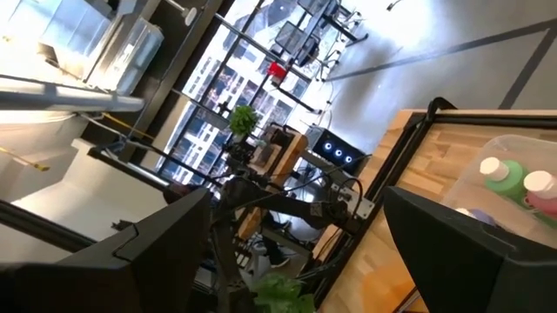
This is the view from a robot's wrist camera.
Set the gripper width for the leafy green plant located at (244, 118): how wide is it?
18.1 centimetres
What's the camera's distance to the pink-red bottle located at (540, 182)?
32.6 centimetres
